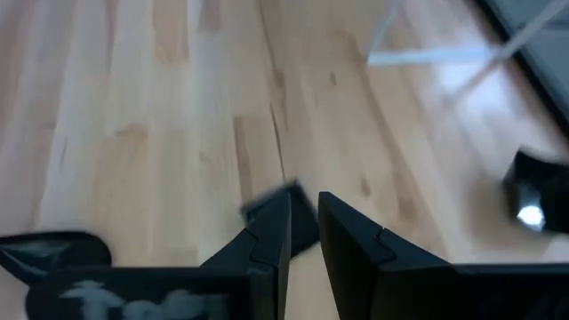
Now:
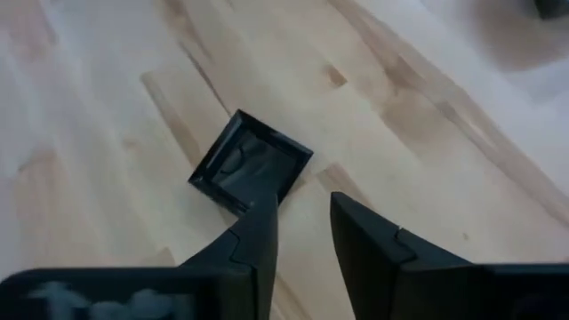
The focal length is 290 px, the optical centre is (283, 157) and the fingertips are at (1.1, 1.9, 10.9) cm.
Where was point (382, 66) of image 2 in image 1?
[398, 199]
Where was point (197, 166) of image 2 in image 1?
[246, 202]
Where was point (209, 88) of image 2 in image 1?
[277, 151]
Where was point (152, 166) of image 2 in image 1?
[213, 184]
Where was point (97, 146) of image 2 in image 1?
[180, 147]
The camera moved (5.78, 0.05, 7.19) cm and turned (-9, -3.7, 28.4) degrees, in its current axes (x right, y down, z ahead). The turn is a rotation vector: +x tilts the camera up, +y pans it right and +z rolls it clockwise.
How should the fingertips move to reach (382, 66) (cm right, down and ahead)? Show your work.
Same point in image 1: (398, 199)
Lens distortion: small
Without the rotation = (398, 199) rotated by (9, 3.7, -28.4) degrees = (415, 89)
Parallax in x = 415 - 382 = 33 px
Pixels from centre = 415 - 283 = 132 px
Depth = (focal length * move right - pixels from centre * move ahead) / parallax = (290 * 5.78 - 132 * 7.19) / 33 = (1676.2 - 949.08) / 33 = 727.12 / 33 = 22.0 cm
Right of the camera ≈ 7.6 cm
Down from the camera ≈ -7.0 cm
Offset = (right, down, depth) - fingertips = (7.6, -7.0, 22.0) - (1.1, 1.9, 10.9) = (6.5, -8.9, 11.1) cm
If I closed now, would that point be between the fingertips? no
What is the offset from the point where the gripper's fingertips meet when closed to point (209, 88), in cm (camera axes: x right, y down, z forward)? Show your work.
Same point in image 1: (277, 151)
Lens distortion: small
Without the rotation = (277, 151) rotated by (9, 3.7, -28.4) degrees = (282, 106)
Parallax in x = 282 - 209 = 73 px
Pixels from centre = 282 - 283 = -1 px
Depth = (focal length * move right - pixels from centre * move ahead) / parallax = (290 * 5.78 - (-1) * 7.19) / 73 = (1676.2 - (-7.19)) / 73 = 1683.39 / 73 = 23.1 cm
Right of the camera = (x - centre x) * depth / focal length = (209 - 283) * 23.1 / 290 = -5.9 cm
Down from the camera = (y - centre y) * depth / focal length = (88 - 157) * 23.1 / 290 = -5.5 cm
Offset = (right, down, depth) - fingertips = (-5.9, -5.5, 23.1) - (1.1, 1.9, 10.9) = (-7.0, -7.4, 12.2) cm
If I closed now, would that point be between the fingertips? no
